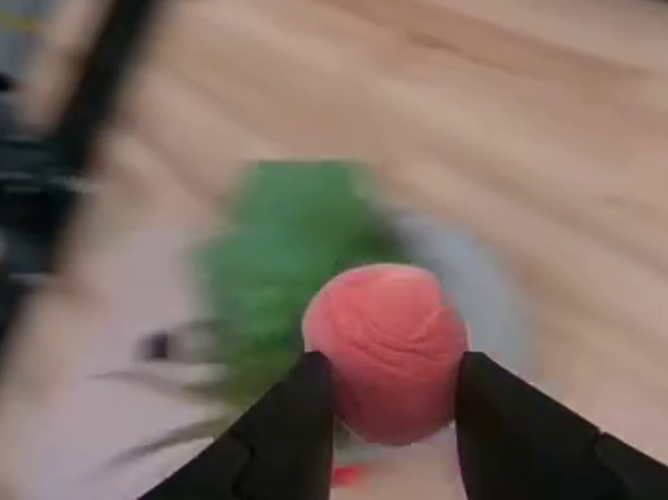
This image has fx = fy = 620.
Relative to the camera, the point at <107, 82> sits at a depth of 0.609 metres.
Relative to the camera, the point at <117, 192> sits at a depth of 0.593 metres.
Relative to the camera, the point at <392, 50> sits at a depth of 0.435 metres.
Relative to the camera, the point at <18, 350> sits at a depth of 0.648 metres.
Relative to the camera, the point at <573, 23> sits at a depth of 0.363 metres.
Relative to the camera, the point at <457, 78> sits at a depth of 0.402 metres.
